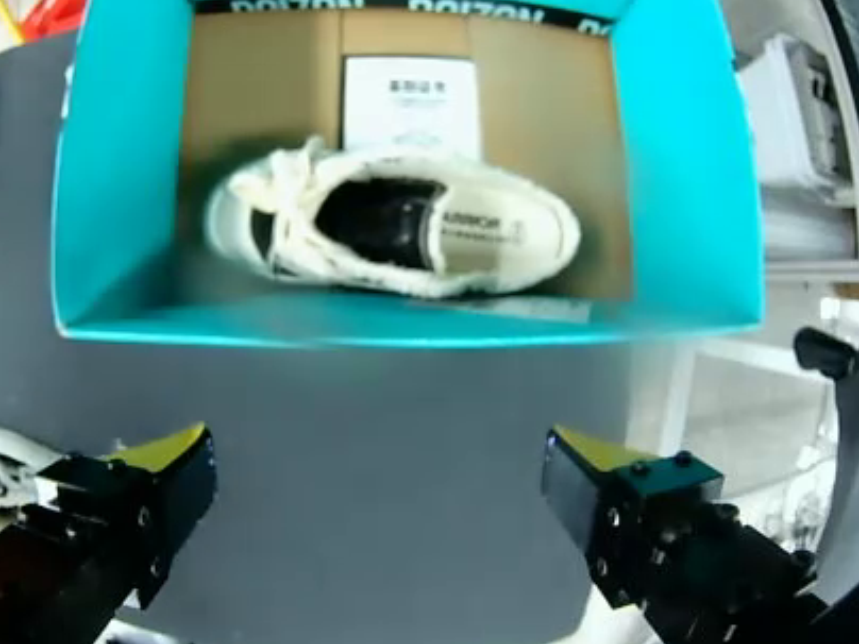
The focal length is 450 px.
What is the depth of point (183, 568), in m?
0.348
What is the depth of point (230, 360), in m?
0.347
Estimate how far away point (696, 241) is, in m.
0.260
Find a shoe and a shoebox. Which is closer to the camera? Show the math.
Shoe: pixel (417, 222), depth ≈ 26.3 cm
Shoebox: pixel (224, 30), depth ≈ 33.7 cm
Comparison: 26.3 < 33.7
Closer: shoe
